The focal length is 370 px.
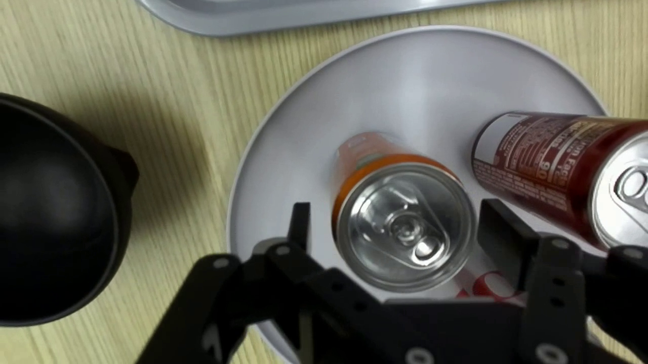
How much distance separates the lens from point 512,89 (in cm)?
22.9

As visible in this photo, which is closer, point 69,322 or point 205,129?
point 205,129

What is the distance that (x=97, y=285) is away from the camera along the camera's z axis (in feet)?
0.617

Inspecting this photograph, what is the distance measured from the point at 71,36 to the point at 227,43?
0.296 feet

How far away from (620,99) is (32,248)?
384 mm

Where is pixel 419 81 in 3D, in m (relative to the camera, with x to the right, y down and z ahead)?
(0.057, -0.060, 0.227)

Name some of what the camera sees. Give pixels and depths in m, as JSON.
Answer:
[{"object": "black bowl", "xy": [55, 212], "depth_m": 0.230}, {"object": "plate", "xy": [441, 75], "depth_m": 0.226}, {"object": "red can", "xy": [547, 156], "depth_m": 0.167}]

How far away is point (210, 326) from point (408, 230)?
8.0 cm

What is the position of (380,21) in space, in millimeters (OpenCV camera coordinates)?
(32, -93, 221)

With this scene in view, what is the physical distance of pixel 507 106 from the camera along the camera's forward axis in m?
0.233

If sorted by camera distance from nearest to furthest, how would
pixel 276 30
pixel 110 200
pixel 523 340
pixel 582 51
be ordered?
1. pixel 523 340
2. pixel 110 200
3. pixel 276 30
4. pixel 582 51

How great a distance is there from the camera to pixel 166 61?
0.729 feet

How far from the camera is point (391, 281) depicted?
14.5 cm

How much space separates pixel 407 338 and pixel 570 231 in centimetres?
12.9

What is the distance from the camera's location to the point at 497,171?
0.206 m

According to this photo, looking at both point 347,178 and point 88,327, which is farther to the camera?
point 88,327

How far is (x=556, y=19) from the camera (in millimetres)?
226

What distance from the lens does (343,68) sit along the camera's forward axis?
0.714 feet
